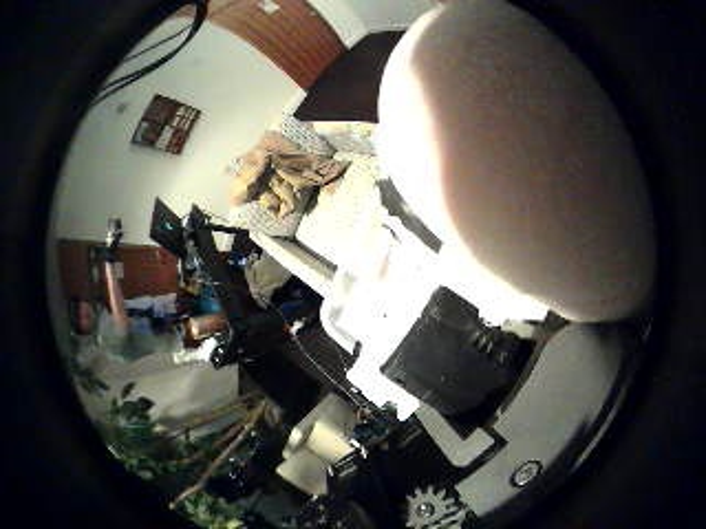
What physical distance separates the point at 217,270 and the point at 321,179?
2.340ft

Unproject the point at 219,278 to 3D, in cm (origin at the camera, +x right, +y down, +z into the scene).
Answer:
(-63.1, 8.9, 67.3)

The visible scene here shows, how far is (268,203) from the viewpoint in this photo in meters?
0.722

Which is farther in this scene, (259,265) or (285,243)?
(259,265)

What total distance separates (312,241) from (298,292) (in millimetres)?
423

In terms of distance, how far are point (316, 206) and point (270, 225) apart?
28.4cm

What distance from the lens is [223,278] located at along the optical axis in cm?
70.1

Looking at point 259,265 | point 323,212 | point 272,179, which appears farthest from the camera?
point 259,265

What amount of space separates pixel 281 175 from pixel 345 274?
0.686 metres

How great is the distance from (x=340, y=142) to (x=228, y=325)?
1037 mm

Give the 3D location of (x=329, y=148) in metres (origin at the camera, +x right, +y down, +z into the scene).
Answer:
(-0.115, -0.663, 0.861)

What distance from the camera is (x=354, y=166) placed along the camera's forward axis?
2.673 feet

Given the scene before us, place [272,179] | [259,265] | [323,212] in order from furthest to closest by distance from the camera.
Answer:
1. [259,265]
2. [323,212]
3. [272,179]

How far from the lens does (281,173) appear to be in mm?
680

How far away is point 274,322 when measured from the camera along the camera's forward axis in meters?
0.742

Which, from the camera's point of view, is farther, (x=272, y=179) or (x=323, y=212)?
(x=323, y=212)

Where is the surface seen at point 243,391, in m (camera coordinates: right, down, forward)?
(-1.006, 1.250, 1.127)

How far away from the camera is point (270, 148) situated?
658mm

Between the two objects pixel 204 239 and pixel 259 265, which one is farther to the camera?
pixel 259 265

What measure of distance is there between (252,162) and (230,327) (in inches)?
28.13

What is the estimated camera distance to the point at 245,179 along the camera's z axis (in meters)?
0.602

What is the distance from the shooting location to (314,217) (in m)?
0.920

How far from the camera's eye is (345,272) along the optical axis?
24.6cm
